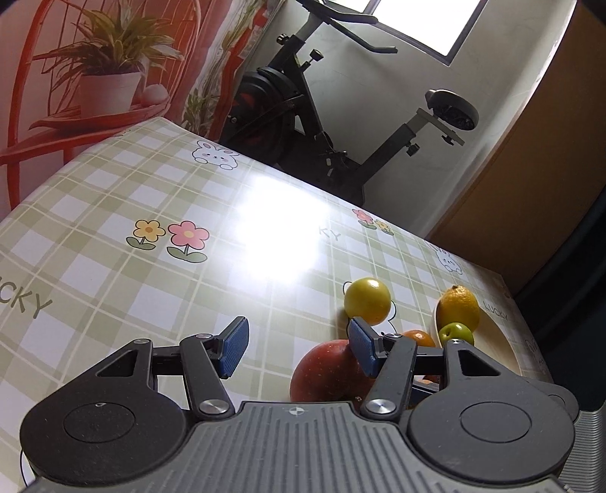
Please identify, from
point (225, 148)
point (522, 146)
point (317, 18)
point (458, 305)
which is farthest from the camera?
point (317, 18)

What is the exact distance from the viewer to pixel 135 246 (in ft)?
0.710

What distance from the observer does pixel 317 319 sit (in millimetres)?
251

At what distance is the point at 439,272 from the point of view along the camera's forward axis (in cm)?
44.1

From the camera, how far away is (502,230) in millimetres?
583

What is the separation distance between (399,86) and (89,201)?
126.5 cm

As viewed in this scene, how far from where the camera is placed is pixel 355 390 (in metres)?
0.132

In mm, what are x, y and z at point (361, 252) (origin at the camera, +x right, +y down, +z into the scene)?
(86, -4, 370)

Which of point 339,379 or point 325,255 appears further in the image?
point 325,255

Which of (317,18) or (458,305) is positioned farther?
(317,18)

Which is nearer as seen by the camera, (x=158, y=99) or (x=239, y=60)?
(x=158, y=99)

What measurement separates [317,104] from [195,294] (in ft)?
4.228

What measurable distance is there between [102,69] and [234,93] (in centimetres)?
73.5

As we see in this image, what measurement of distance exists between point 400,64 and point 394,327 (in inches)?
47.48

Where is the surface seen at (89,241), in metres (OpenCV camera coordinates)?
(-0.178, -0.013, 0.195)

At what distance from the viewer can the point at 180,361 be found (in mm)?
92

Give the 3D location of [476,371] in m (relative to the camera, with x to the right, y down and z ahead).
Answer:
(0.057, 0.037, 0.071)

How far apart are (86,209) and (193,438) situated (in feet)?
0.850

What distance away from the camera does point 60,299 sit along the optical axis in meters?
0.149

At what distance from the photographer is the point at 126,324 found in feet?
0.550

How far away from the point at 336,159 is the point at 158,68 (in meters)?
0.591

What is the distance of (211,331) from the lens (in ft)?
0.647

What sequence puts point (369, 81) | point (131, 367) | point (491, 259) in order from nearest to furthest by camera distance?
point (131, 367) < point (491, 259) < point (369, 81)
